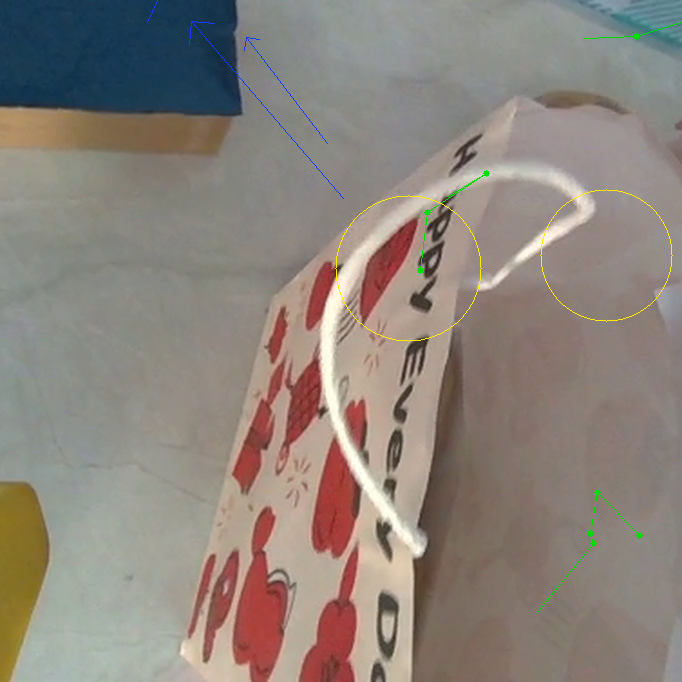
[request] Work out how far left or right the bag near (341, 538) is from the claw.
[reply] 0.3 inches to the left or so.
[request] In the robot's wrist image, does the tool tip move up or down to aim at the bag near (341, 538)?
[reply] Down from the camera's view.
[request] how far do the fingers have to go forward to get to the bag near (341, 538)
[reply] 4.0 inches or so.
